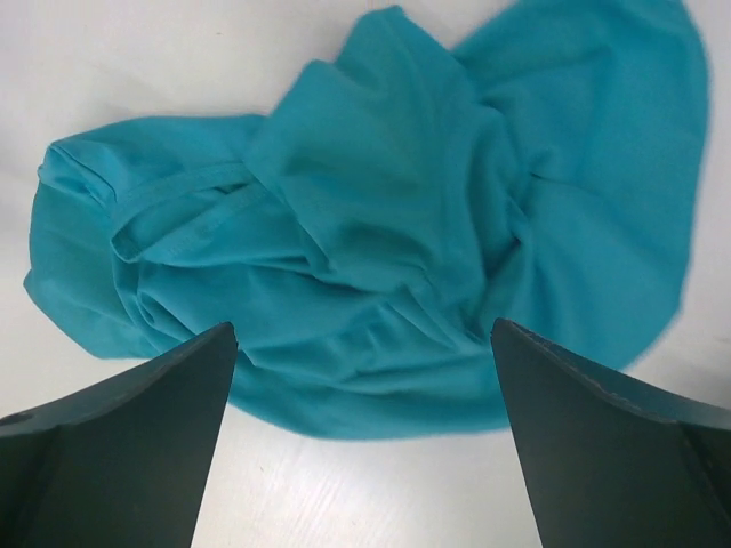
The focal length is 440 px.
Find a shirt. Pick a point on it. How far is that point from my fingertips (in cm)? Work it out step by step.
Where the fingertips would meet: at (363, 332), depth ≈ 14.9 cm
Shirt: at (377, 228), depth ≈ 28.7 cm
Forward = object depth − fingertip depth = 28.7 − 14.9 = 13.8 cm
Right of the fingertips ≈ 0.7 cm
Down from the fingertips ≈ -5.1 cm
Total distance = √(forward² + right² + down²) = √(13.8² + 0.7² + (-5.1)²) = 14.7 cm
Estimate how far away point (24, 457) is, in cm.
5.8
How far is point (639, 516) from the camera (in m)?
0.071
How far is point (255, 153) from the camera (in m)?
0.297
